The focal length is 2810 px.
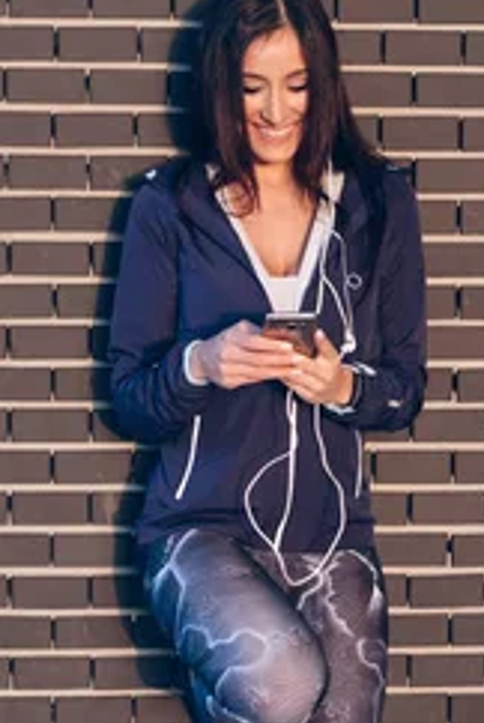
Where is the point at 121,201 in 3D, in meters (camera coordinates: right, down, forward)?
(-0.24, -0.32, 5.61)

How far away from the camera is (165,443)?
5.48 meters

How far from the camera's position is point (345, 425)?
5455 mm

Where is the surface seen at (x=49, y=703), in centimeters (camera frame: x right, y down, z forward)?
(-39, 70, 571)

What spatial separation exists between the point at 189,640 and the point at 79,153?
101cm

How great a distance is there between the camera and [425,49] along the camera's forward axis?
18.5 ft

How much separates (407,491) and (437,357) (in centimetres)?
28

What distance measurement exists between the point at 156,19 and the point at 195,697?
1.34 metres

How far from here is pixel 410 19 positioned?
5.62 metres

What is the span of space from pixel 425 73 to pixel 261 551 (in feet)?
3.33

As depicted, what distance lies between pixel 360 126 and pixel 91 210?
560mm

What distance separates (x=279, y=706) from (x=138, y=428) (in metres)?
0.62

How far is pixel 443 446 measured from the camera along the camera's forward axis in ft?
18.7

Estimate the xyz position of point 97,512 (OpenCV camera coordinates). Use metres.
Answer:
(-0.29, 0.30, 5.68)

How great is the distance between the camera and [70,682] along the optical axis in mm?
5716

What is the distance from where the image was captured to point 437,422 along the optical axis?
224 inches

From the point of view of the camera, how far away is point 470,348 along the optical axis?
18.7ft

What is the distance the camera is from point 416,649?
574cm
